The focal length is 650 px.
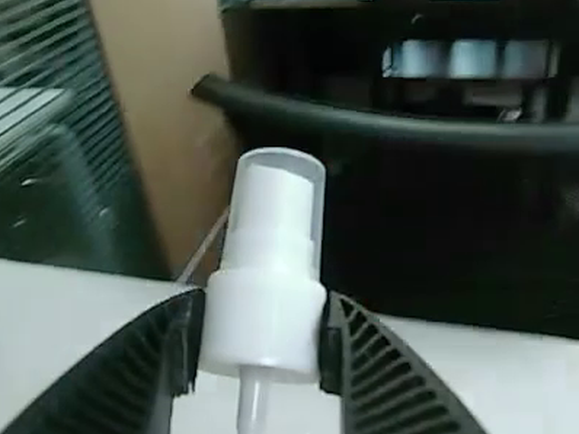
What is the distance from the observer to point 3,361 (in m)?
0.62

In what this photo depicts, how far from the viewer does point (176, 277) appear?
54.02 inches

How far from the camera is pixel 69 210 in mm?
1245

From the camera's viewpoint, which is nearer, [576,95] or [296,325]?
[296,325]

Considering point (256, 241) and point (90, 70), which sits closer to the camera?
point (256, 241)

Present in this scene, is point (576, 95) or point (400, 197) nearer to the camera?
point (400, 197)

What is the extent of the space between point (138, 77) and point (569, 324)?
0.84 metres

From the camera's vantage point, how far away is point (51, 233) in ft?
3.95

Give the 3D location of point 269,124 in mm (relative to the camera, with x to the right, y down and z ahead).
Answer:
(-19, -89, 627)

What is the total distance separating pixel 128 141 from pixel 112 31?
7.86 inches

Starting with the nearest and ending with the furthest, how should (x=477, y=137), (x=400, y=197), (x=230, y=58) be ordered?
(x=477, y=137) → (x=400, y=197) → (x=230, y=58)

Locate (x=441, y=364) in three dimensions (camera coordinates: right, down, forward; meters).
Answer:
(0.128, 0.125, 0.560)

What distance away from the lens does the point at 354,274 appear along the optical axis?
0.80 meters

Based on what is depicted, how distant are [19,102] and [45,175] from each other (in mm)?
142

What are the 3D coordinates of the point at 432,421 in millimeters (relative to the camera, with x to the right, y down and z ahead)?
(22, 31, 100)

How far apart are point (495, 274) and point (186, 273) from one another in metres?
0.81

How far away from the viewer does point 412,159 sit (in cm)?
63.7

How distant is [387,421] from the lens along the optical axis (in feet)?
0.33

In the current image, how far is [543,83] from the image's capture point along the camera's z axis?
1.19 m

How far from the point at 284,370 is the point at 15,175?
1057mm

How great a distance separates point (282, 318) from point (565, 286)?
26.15 inches

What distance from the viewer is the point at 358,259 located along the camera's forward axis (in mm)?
780

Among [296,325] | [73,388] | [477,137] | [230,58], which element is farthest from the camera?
[230,58]
